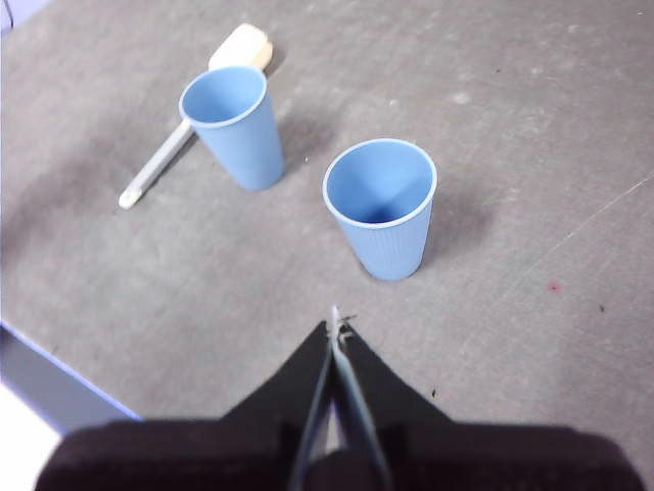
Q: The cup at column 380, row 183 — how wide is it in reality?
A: 0.078 m.
